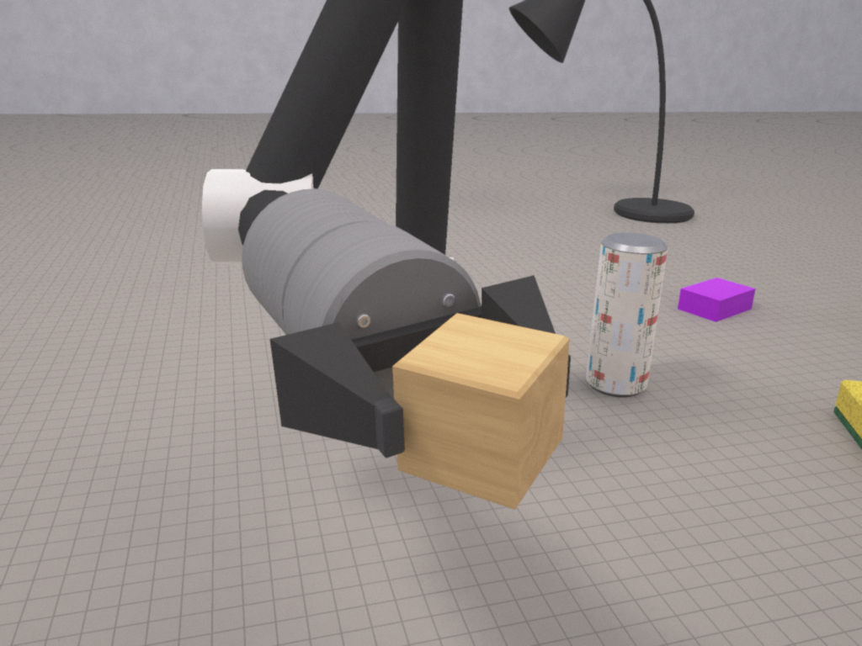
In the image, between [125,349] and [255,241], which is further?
[125,349]

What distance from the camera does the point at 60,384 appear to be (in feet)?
2.006

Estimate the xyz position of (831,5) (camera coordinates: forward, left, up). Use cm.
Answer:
(331.5, -186.5, 148.1)

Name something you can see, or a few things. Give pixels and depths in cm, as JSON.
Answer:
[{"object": "can", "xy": [625, 313], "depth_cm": 58.1}]

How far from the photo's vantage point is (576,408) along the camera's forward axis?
0.593m

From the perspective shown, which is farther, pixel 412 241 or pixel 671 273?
pixel 671 273

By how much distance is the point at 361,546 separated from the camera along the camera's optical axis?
0.425 m

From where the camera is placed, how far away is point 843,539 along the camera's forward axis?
441mm

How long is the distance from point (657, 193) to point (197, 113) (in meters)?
2.073

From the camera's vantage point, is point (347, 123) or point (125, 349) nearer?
point (347, 123)

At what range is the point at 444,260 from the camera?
255mm

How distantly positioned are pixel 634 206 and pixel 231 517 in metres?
0.998

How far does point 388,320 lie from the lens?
9.93 inches

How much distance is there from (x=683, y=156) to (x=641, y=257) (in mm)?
1551

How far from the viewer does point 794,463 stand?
52.2 cm

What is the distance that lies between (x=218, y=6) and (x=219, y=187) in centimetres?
261.6

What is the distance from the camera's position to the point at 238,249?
383 mm

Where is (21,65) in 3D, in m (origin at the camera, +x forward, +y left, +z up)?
(2.548, 1.466, 0.924)
